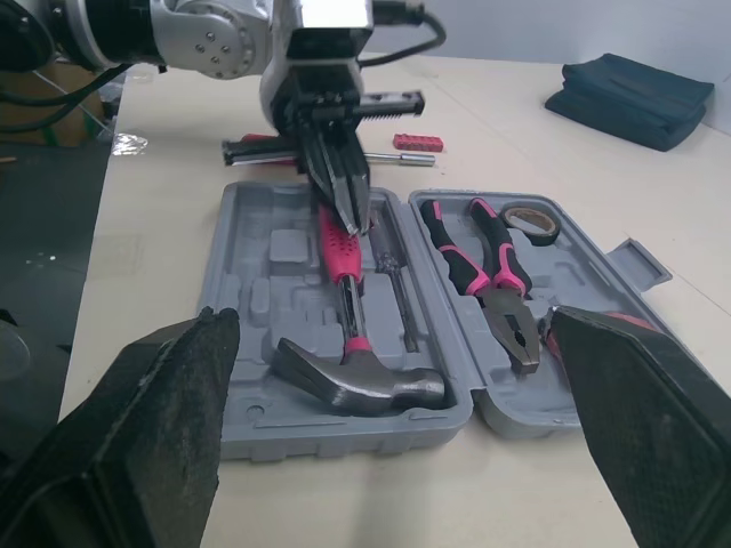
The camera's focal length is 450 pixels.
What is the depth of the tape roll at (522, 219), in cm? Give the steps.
Actual span ~ 4.5 cm
Opposite edges: (503, 210), (557, 237)
Span in the image = sqrt((557 - 503)**2 + (237 - 210)**2) = 60 px
Depth = focal length * actual span / span in the image = 450 * 4.5 / 60 = 33.8 cm
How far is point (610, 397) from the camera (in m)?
0.08
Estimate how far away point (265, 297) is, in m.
0.23
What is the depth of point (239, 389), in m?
0.20
